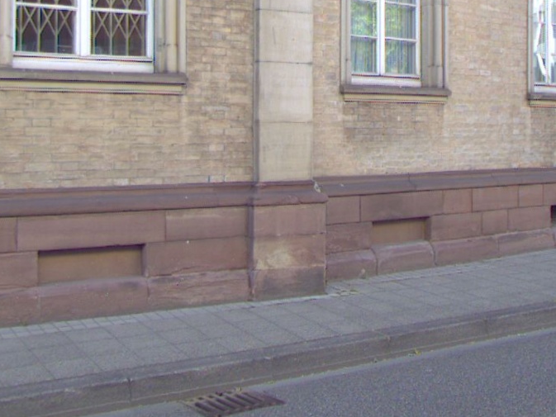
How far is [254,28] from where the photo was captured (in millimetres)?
6764

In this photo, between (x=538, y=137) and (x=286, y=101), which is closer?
(x=286, y=101)

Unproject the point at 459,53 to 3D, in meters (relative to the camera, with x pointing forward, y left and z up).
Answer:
(8.87, -2.01, 1.65)

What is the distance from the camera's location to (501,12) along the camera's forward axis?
923 centimetres

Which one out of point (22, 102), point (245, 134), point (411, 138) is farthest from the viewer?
point (411, 138)

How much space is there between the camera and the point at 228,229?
6829 millimetres

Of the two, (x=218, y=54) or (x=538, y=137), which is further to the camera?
(x=538, y=137)

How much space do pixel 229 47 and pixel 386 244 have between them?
265 centimetres

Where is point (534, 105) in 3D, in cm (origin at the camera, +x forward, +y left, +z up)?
(978, -308, 120)

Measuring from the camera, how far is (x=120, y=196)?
6.33 metres

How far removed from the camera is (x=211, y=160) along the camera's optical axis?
22.2 feet

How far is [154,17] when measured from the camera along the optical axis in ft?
21.3

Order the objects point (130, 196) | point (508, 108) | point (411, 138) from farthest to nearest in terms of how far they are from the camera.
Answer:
point (508, 108) > point (411, 138) > point (130, 196)

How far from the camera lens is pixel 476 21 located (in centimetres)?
900

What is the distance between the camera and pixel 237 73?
22.3 feet

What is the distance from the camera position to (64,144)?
20.2 feet

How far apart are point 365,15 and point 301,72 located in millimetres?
1735

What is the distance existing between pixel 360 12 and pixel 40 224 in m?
4.09

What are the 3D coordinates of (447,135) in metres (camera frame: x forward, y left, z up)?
(8.85, -1.84, 0.77)

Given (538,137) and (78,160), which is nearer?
(78,160)

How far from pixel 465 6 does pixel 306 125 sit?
104 inches

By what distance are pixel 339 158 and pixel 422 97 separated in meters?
1.32

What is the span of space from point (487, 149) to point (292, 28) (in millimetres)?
3340
